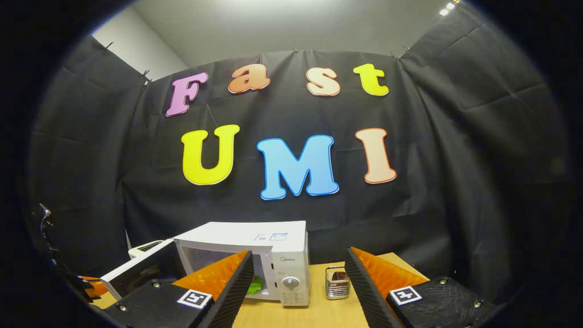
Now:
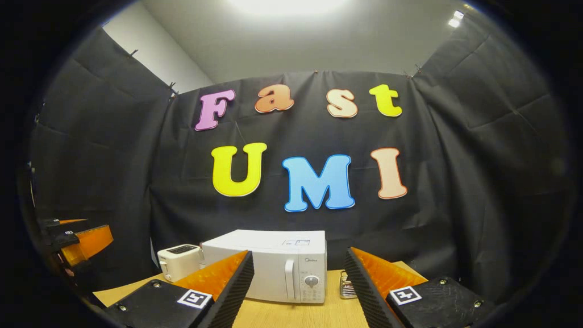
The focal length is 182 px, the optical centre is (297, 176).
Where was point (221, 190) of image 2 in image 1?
[192, 178]
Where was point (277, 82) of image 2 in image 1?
[253, 62]
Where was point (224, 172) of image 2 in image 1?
[194, 158]
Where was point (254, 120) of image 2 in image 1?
[227, 101]
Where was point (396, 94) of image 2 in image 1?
[382, 73]
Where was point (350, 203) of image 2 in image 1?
[334, 188]
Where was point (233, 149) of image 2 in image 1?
[204, 133]
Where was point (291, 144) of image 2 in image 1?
[266, 125]
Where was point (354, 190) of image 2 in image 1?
[338, 173]
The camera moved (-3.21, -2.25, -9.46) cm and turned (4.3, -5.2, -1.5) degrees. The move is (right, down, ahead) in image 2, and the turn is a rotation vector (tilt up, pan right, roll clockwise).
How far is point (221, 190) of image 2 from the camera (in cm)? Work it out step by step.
In image 1: (192, 178)
Lens distortion: too large to triangulate
Depth by eye ≈ 91.6 cm
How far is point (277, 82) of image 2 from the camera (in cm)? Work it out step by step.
In image 1: (253, 62)
Lens distortion: too large to triangulate
Depth by eye ≈ 106.3 cm
